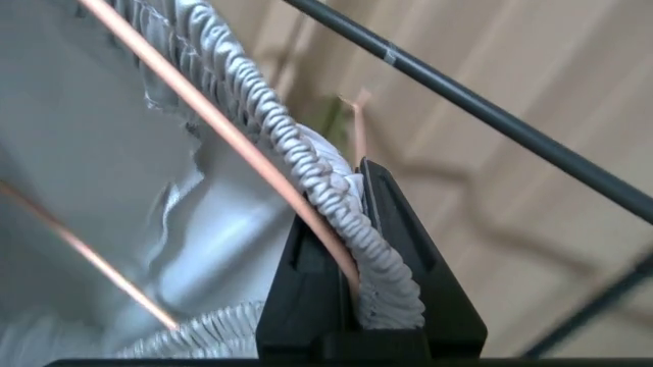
what depth is pixel 454,165 at
(Unit: cm) Leave out the unit. 59.0
Based on this photo, what's the distance between pixel 250,31 and pixel 476,291? (Unit: cm) Leave out the unit. 67.8
From the camera's point of view, which is nearer: pixel 250,31 or pixel 540,112? pixel 540,112
What's the camera's distance to pixel 470,198? (Unit: cm) Leave out the unit. 60.3
How far into the scene is pixel 419,36, counting from the camera? (Unit: cm) Leave out the unit. 53.6
How much distance separates the camera from pixel 457,184? (Unit: cm) Leave out the unit. 59.9
Tell me how far into the scene pixel 476,291 sits, measured from the camera. (Unit: cm) Leave out the unit. 67.1
Judging from the image, how far is pixel 419,36 from pixel 454,165? (Unit: cm) Leave out the unit. 22.8
